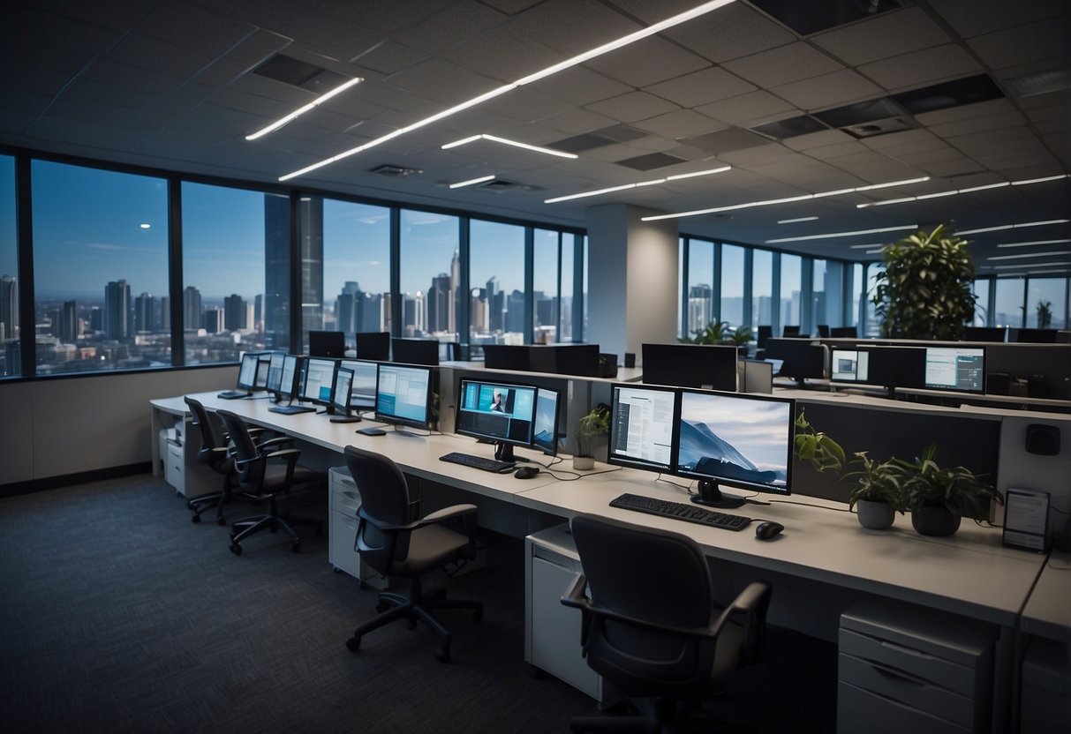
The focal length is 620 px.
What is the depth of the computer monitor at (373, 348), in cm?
514.8
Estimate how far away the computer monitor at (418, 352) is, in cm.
467.2
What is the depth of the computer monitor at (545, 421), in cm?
305.9
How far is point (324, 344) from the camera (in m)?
5.49
